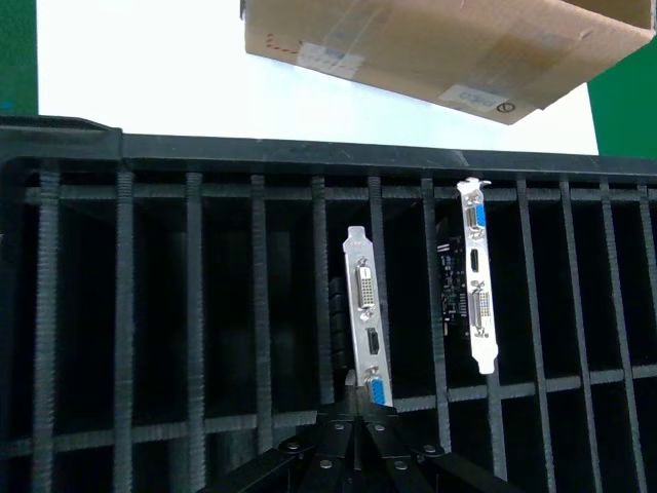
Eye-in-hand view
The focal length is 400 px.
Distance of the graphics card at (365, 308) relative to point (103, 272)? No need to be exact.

174mm

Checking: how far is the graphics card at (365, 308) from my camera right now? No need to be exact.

255mm

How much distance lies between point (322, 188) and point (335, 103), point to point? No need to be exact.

185mm

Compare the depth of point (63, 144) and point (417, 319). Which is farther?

point (417, 319)

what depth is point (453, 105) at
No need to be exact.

436mm

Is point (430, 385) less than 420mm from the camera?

yes

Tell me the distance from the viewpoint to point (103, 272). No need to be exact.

264mm

